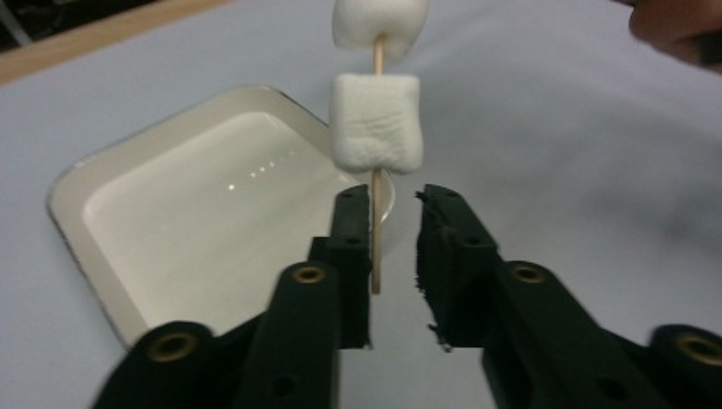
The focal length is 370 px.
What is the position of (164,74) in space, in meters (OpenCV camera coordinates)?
(-0.161, -0.107, 0.301)

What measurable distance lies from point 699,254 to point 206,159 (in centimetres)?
29.7

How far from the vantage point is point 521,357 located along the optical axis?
61mm

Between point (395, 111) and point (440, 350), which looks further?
point (440, 350)

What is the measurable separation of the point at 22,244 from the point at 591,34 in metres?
0.468

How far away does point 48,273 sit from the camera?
0.633 ft

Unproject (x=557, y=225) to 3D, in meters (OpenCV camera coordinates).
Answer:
(0.115, 0.012, 0.215)

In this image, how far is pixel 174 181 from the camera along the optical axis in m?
0.230

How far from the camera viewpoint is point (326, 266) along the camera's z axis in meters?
0.074

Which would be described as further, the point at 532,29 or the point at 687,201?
the point at 532,29

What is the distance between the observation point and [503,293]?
0.069 metres

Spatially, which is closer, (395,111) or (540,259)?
(395,111)

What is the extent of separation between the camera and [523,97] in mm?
287

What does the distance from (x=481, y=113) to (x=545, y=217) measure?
9.6 centimetres

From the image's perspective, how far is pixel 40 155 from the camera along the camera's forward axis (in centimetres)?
24.5

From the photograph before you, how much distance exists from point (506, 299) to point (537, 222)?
0.168 m

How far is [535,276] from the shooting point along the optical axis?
0.073m
